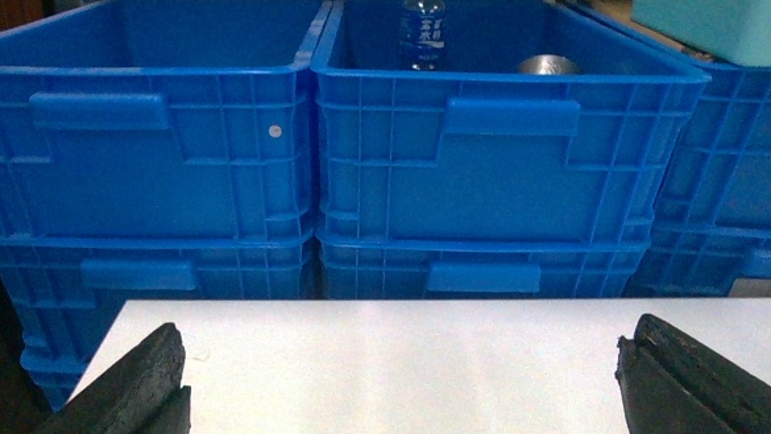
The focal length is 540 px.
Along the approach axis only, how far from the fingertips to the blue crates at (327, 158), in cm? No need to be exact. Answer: 34 cm
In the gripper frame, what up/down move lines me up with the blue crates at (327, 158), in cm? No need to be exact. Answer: down: 11 cm
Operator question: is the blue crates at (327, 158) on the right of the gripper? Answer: no
